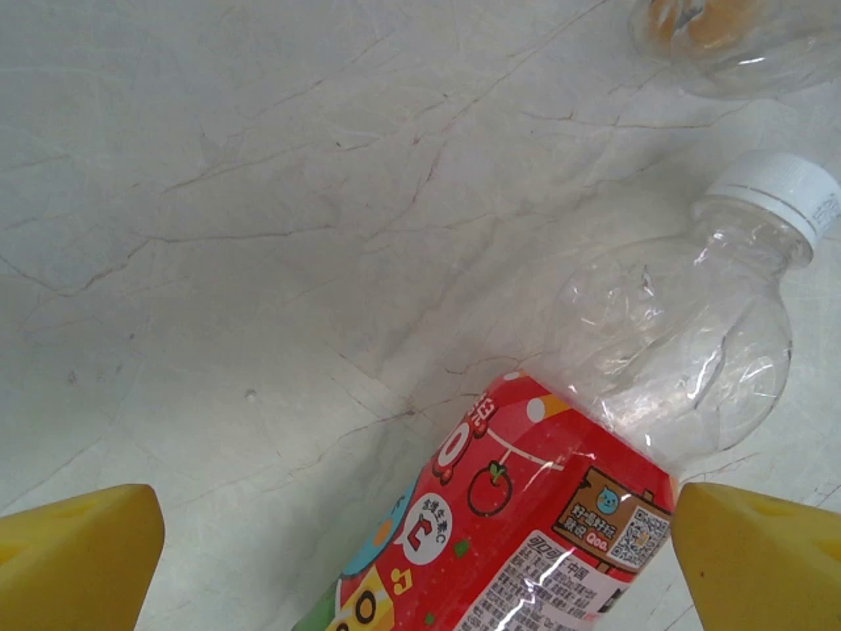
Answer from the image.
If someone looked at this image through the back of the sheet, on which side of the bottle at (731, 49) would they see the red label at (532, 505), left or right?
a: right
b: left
a
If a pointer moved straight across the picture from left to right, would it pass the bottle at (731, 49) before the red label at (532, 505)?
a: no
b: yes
a
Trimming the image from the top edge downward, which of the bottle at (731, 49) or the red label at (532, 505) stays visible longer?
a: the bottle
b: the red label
b
